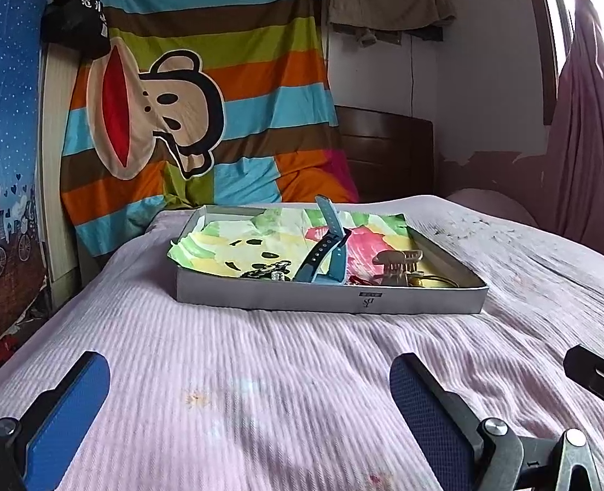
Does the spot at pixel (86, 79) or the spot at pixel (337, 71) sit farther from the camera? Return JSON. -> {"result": "spot at pixel (337, 71)"}
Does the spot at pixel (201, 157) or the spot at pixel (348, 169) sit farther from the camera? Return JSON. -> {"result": "spot at pixel (348, 169)"}
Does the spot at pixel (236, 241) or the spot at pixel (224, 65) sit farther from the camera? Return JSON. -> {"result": "spot at pixel (224, 65)"}
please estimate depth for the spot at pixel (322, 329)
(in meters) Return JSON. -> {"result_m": 0.29}
